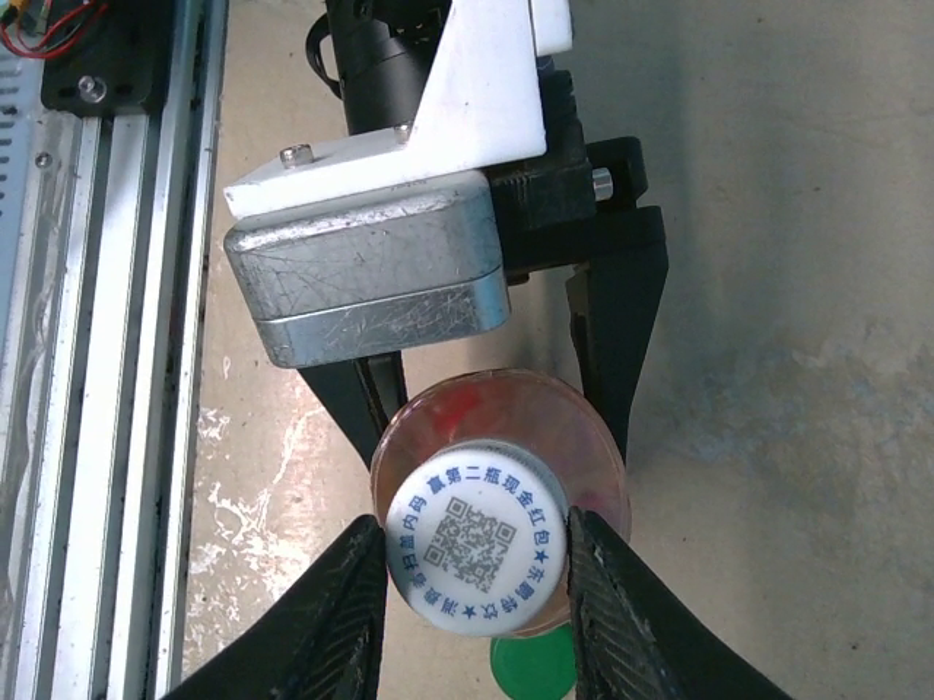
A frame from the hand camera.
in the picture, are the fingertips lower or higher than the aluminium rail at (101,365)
lower
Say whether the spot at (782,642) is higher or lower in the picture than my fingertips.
lower
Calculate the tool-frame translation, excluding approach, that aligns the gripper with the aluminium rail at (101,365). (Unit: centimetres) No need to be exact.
left: 20 centimeters / down: 8 centimeters
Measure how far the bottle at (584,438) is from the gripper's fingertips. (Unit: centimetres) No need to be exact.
approx. 5 centimeters
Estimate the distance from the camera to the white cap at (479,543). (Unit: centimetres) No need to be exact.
approx. 9 centimeters
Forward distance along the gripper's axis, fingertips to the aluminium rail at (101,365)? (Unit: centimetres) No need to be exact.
approx. 19 centimeters
